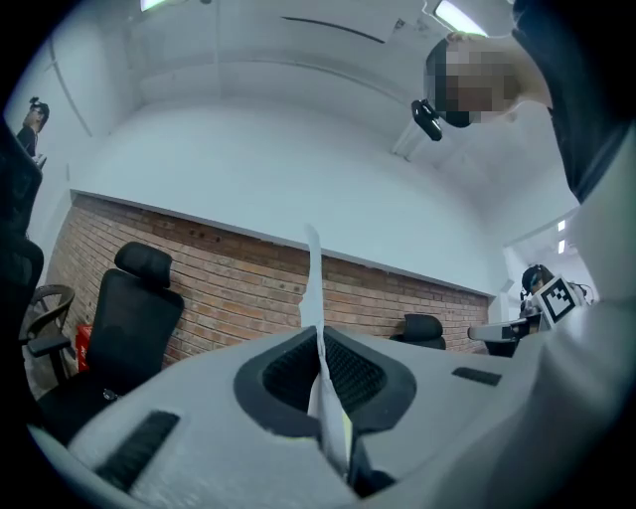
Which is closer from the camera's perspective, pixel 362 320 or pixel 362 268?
pixel 362 320

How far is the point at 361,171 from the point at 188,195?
1258 millimetres

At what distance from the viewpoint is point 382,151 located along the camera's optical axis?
4.410ft

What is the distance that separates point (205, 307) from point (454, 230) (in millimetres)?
2220

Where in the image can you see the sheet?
(316, 298)

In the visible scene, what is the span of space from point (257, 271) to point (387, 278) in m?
0.864

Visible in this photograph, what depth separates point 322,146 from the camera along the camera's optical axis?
111.7 cm

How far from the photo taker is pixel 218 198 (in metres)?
0.750

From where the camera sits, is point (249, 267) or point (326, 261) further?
point (326, 261)

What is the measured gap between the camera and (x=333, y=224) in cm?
87.5

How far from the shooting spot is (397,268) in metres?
0.899

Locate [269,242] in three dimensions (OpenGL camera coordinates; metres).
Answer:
(-0.287, 0.071, -0.891)

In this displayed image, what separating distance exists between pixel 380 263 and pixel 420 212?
0.753 meters

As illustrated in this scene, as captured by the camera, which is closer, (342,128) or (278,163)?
(278,163)

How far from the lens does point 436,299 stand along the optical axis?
107.0 cm

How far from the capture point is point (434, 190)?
4.574ft

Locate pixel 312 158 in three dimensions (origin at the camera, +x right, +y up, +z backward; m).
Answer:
(-0.032, 0.727, -1.031)

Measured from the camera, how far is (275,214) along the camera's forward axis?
31.69 inches
